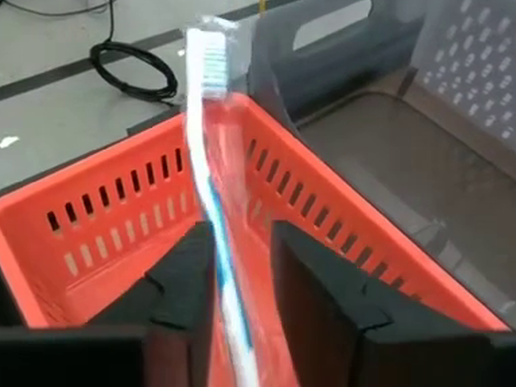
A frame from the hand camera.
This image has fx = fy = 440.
| the orange bin located at x=88, y=204 left/right of gripper | Left. |
| sideways move to the wrapped toothbrush located at x=216, y=182 | 0.4 cm to the left. |
| the wrapped toothbrush located at x=216, y=182 along-axis offset from fingertips | 5.5 cm. |
